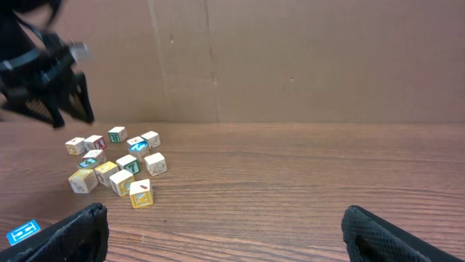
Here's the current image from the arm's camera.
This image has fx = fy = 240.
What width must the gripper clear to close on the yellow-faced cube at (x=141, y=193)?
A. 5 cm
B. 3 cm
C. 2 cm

B.

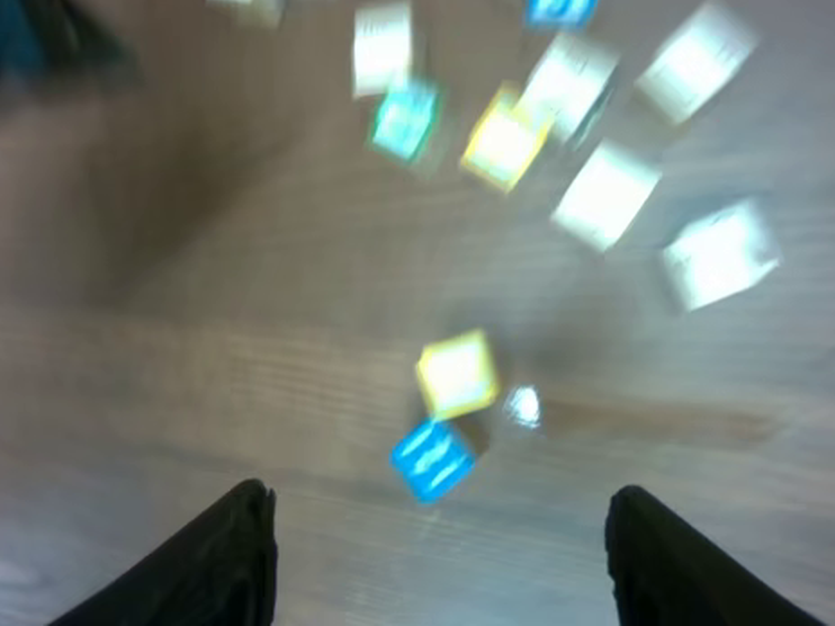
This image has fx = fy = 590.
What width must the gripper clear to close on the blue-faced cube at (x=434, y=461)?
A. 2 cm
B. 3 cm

B.

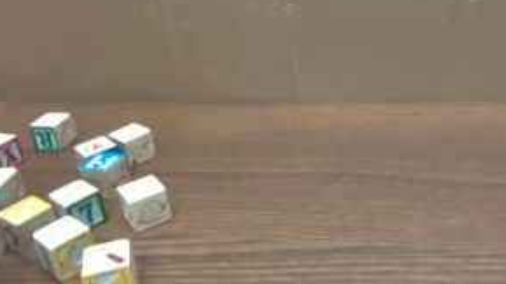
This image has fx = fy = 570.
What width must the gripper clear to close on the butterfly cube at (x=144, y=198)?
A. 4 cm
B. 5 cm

A.

